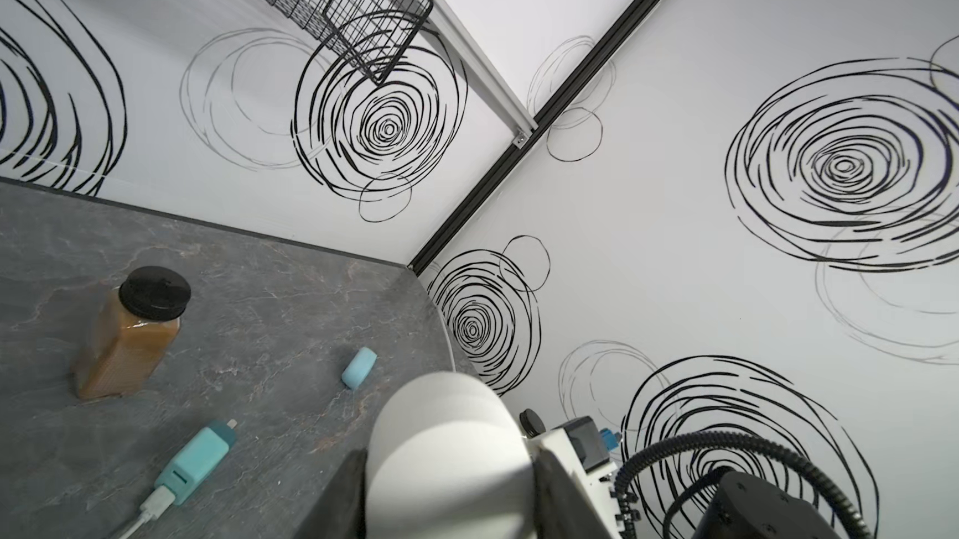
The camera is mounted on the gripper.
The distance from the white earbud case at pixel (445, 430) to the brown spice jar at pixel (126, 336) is 12.0 inches.
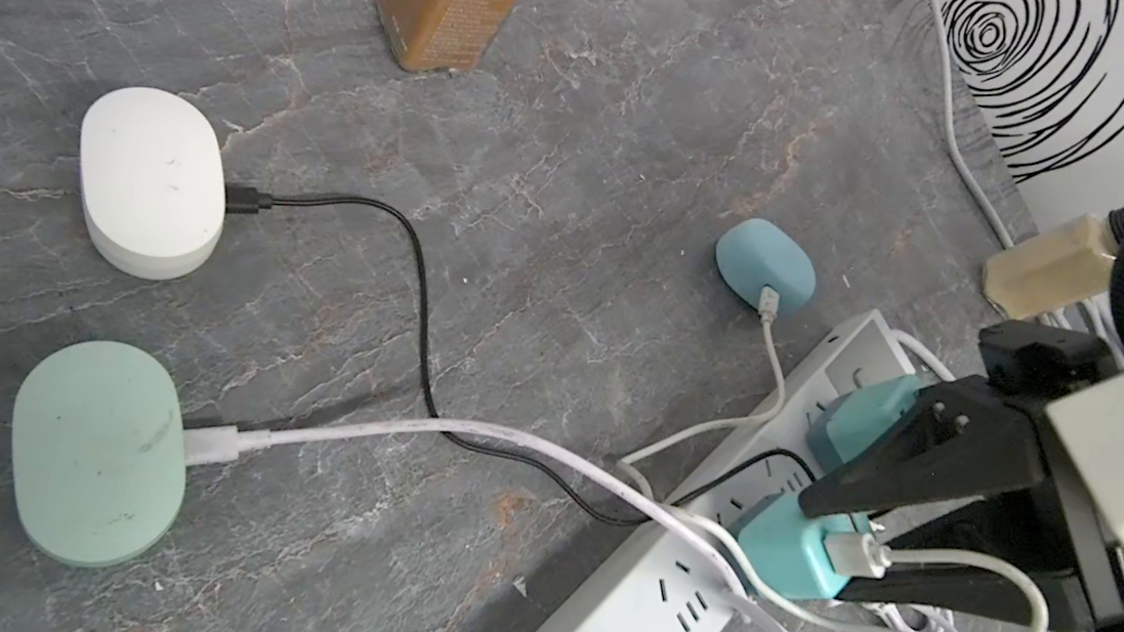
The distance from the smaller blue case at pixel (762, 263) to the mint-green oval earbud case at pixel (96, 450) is 12.4 inches.
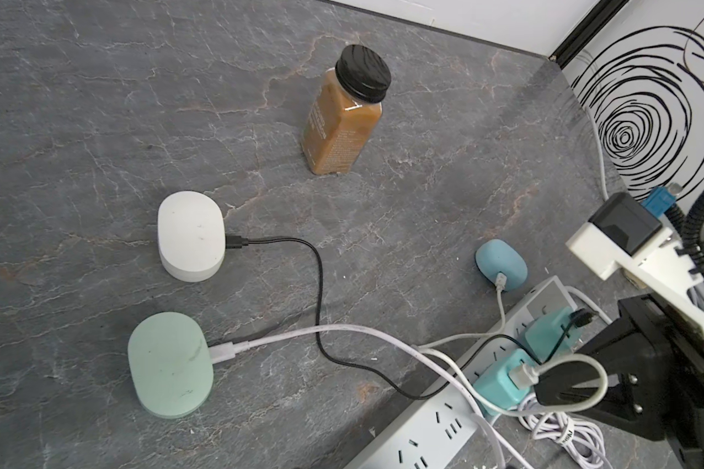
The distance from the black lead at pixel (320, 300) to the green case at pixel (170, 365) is 4.6 inches.
